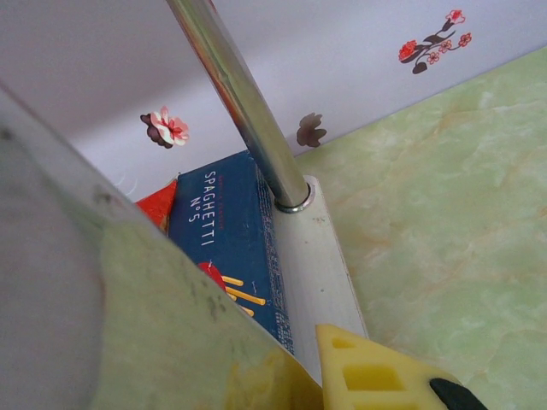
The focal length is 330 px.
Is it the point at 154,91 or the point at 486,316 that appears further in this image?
the point at 154,91

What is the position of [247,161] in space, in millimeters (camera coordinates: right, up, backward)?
(-20, 31, -238)

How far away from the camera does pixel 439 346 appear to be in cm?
21.5

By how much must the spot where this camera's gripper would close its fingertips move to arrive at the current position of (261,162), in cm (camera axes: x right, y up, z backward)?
(-1.1, 6.4, -12.0)

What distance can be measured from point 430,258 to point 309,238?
10.1 centimetres

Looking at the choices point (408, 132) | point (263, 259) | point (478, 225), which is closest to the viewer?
point (263, 259)

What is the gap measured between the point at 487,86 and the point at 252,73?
0.232m

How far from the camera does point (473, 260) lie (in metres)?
0.237

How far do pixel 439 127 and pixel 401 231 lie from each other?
4.75 inches

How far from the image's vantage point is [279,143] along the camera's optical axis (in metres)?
0.208

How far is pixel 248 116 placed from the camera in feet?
0.622

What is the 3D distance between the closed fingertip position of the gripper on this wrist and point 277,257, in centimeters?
11.4

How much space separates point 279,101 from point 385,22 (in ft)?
0.374

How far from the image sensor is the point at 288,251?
215mm

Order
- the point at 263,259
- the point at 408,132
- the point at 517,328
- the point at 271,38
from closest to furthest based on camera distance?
the point at 263,259 → the point at 517,328 → the point at 271,38 → the point at 408,132

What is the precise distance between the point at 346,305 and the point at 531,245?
0.481 feet

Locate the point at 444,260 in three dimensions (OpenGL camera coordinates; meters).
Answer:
(0.125, -0.041, -0.245)

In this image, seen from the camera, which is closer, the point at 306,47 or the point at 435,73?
the point at 306,47

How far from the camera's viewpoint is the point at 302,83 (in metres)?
0.312

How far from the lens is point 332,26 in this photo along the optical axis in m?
0.280

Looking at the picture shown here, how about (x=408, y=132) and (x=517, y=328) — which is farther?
(x=408, y=132)

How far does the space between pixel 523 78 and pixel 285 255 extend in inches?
11.63

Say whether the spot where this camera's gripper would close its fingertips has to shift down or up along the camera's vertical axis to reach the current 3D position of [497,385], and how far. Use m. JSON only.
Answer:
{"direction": "down", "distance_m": 0.069}

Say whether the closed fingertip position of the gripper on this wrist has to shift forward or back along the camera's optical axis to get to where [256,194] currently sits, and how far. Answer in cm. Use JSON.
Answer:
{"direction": "forward", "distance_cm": 12.4}

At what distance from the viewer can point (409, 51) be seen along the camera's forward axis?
30.9 centimetres

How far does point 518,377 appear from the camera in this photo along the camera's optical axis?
0.629 ft

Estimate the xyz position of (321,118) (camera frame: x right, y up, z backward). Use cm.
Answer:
(4.7, 9.0, -34.3)
